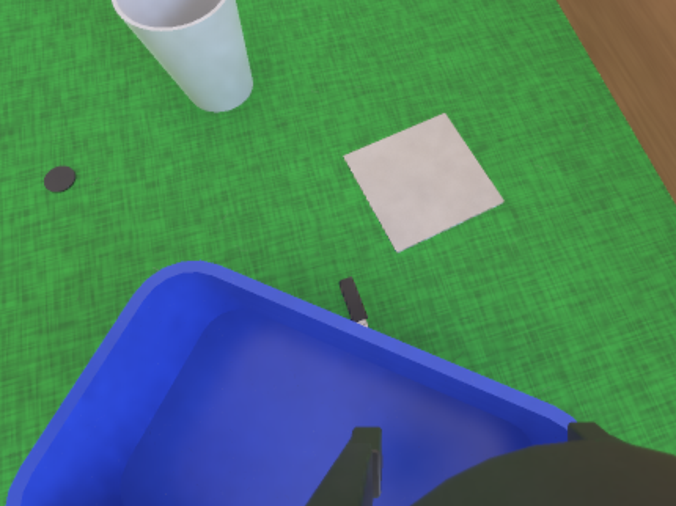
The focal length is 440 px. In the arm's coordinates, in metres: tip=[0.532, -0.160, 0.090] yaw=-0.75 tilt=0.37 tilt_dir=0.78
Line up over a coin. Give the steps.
Coin: pixel (60, 179)
Spot straight below the gripper: (426, 436)
Error right in the picture: about -0.300 m
Error up in the picture: about 0.207 m
Picture right, in the arm's axes = (cos(yaw), sin(yaw)) = (cos(-0.75), sin(-0.75)) = (0.732, -0.682)
Picture up, in the arm's axes = (-sin(yaw), cos(yaw)) = (0.682, 0.732)
Move = error right * picture right + error up * picture up = -0.300 * (0.732, -0.682) + 0.207 * (0.682, 0.732) = (-0.078, 0.356) m
Target = tip + move = (0.532, -0.160) + (-0.078, 0.356) = (0.454, 0.196) m
Length of the move = sqrt((-0.078)^2 + 0.356^2) = 0.364 m
Lined up before moving (within 0.02 m)? 0.364 >= 0.02, so no
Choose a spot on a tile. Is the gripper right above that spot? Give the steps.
Tile: pixel (422, 181)
Spot straight below the gripper: (426, 436)
Error right in the picture: about 0.004 m
Error up in the picture: about 0.202 m
Picture right, in the arm's axes = (cos(yaw), sin(yaw)) = (cos(-0.75), sin(-0.75)) = (0.732, -0.682)
Picture up, in the arm's axes = (-sin(yaw), cos(yaw)) = (0.682, 0.732)
Move = error right * picture right + error up * picture up = 0.004 * (0.732, -0.682) + 0.202 * (0.682, 0.732) = (0.141, 0.145) m
Target = tip + move = (0.532, -0.160) + (0.141, 0.145) = (0.673, -0.015) m
Length of the move = sqrt(0.141^2 + 0.145^2) = 0.202 m
Lined up (within 0.02 m)? 0.202 >= 0.02, so no
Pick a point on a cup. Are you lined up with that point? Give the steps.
Cup: pixel (194, 46)
Spot straight below the gripper: (426, 436)
Error right in the picture: about -0.164 m
Error up in the picture: about 0.270 m
Picture right, in the arm's axes = (cos(yaw), sin(yaw)) = (cos(-0.75), sin(-0.75)) = (0.732, -0.682)
Picture up, in the arm's axes = (-sin(yaw), cos(yaw)) = (0.682, 0.732)
Move = error right * picture right + error up * picture up = -0.164 * (0.732, -0.682) + 0.270 * (0.682, 0.732) = (0.064, 0.309) m
Target = tip + move = (0.532, -0.160) + (0.064, 0.309) = (0.596, 0.149) m
Length of the move = sqrt(0.064^2 + 0.309^2) = 0.316 m
Lined up (within 0.02 m)? 0.316 >= 0.02, so no
